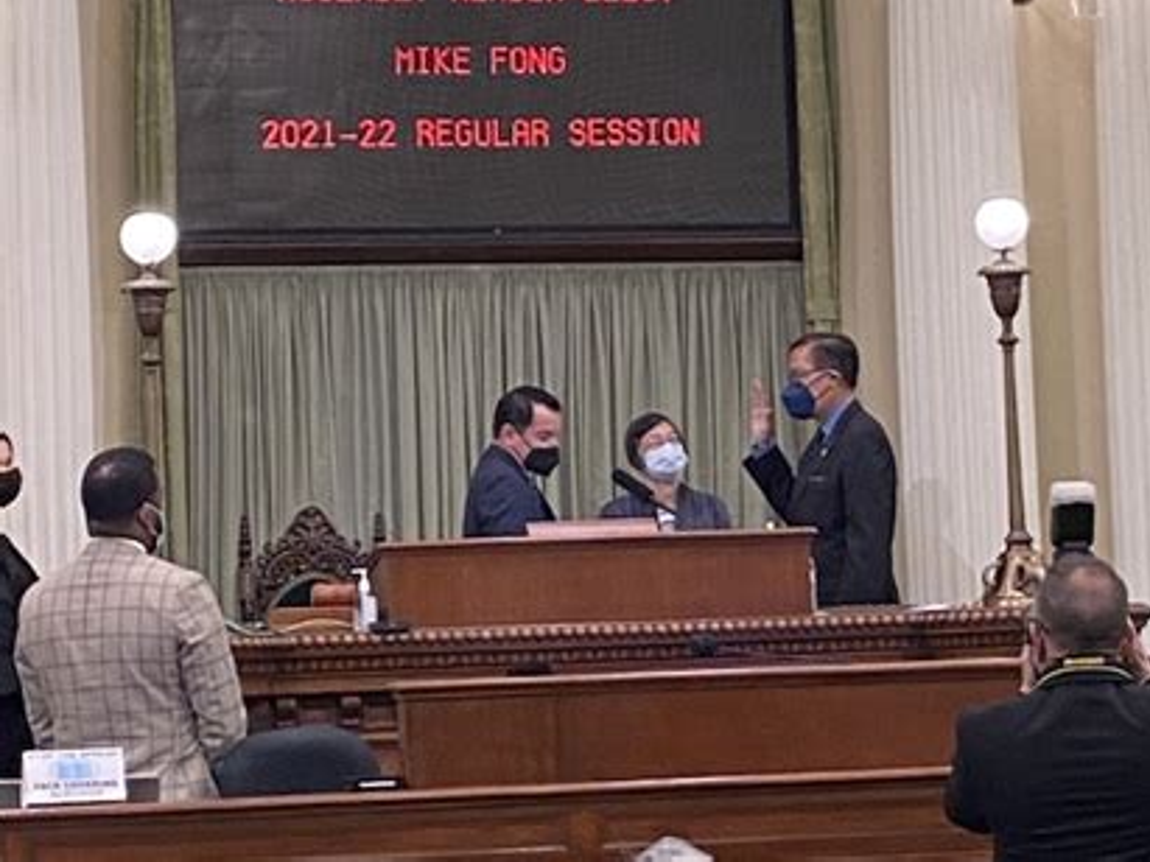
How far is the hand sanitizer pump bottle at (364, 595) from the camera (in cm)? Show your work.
Edges: (365, 567), (365, 632)
True size across the line of sight ≈ 22.1 cm
Size in pixels = 632 − 567 = 65 px
Focal length ≈ 3690 px
Depth = focal length × true size / size in pixels = 3690 × 22.1 / 65 = 1254.6 cm
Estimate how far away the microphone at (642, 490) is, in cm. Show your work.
Edges: (612, 471), (665, 507)
True size across the line of sight ≈ 23.7 cm
Size in pixels = √((665 − 612)² + (507 − 471)²) = 64 px
Depth = focal length × true size / size in pixels = 3690 × 23.7 / 64 = 1366.5 cm
